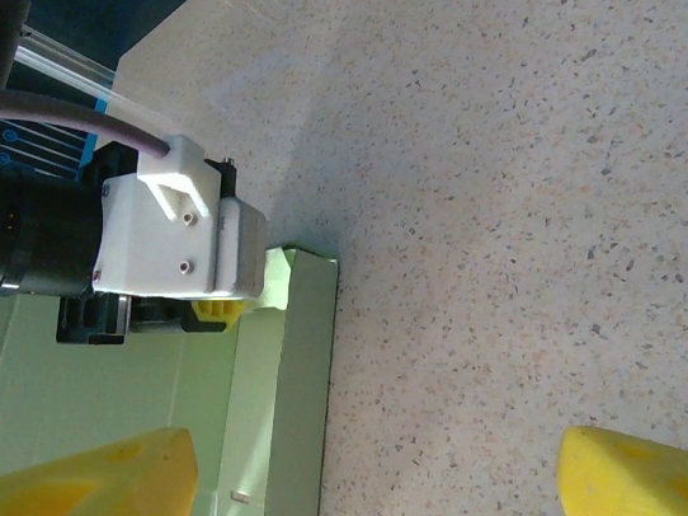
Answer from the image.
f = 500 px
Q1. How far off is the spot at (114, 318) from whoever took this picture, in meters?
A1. 0.241

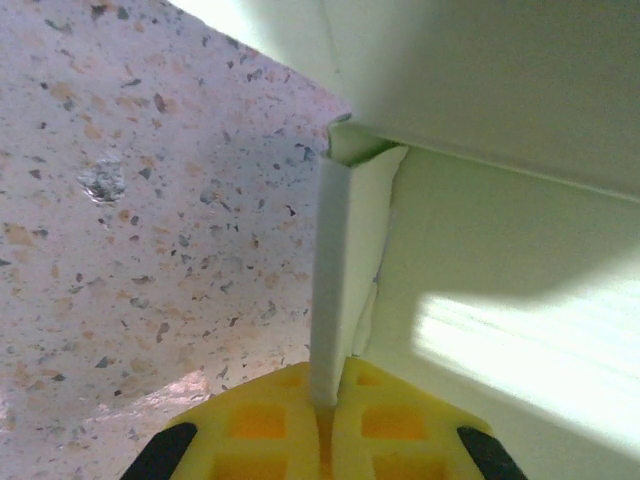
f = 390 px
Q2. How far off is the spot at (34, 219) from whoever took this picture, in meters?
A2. 0.075

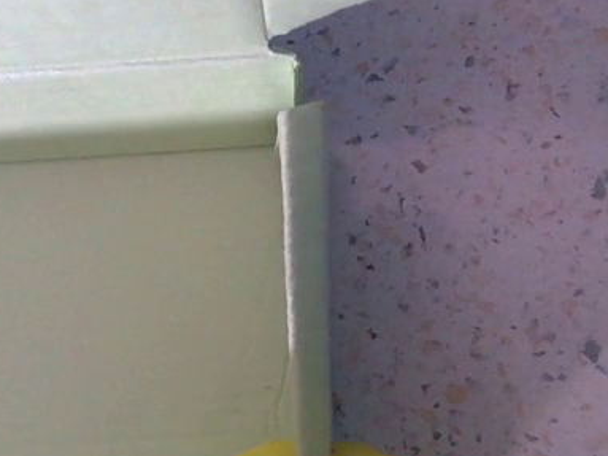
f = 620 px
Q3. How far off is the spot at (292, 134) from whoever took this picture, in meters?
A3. 0.084

